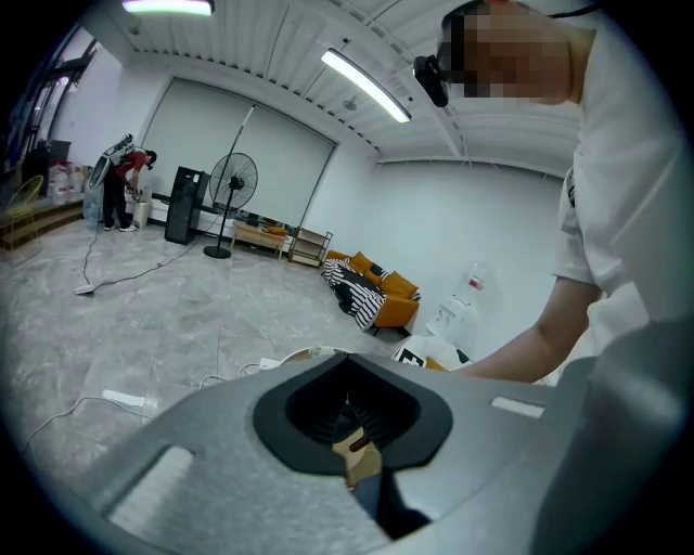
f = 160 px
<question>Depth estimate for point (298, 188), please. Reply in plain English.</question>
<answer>Measured from the camera, point (298, 188) is 307.6 centimeters away.</answer>
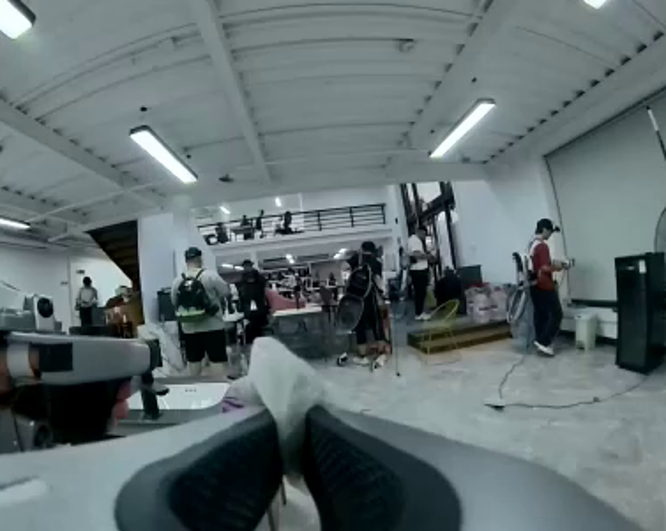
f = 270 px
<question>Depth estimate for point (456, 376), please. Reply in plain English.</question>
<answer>Measured from the camera, point (456, 376) is 266.4 centimeters away.</answer>
